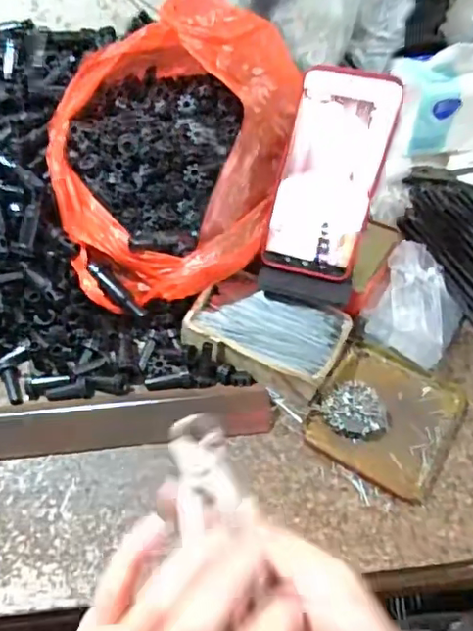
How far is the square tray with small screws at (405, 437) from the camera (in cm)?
47.3
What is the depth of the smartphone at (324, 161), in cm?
47.3
